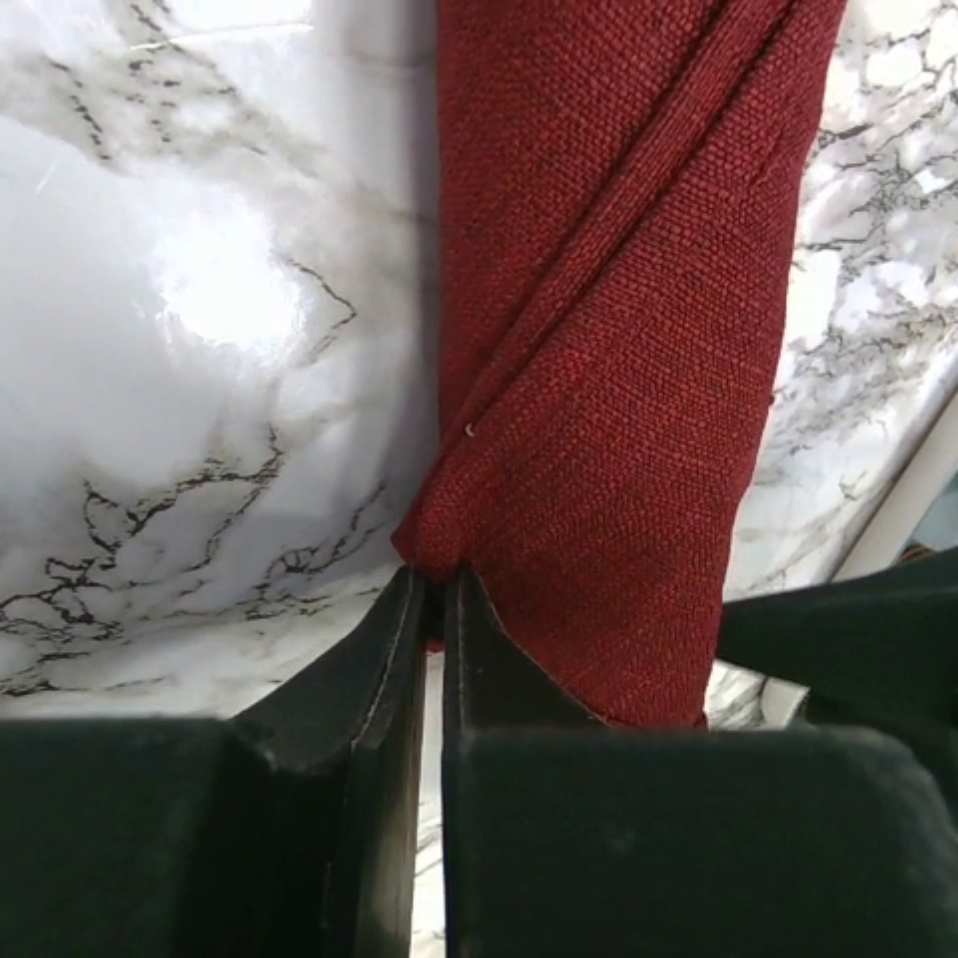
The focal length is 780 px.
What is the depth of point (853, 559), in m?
0.327
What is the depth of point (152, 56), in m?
0.091
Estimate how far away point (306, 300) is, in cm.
11.8
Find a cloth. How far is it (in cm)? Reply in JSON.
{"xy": [623, 138], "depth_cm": 11.5}
